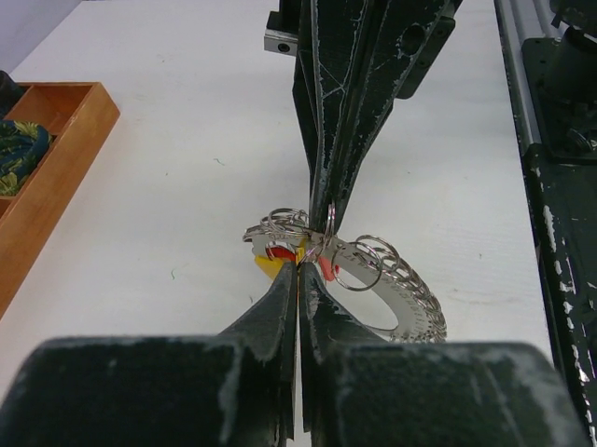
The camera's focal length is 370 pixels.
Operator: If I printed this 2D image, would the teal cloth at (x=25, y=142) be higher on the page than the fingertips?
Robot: yes
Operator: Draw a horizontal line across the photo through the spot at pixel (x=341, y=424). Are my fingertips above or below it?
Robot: above
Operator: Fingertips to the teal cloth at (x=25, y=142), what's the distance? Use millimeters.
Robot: 374 millimetres
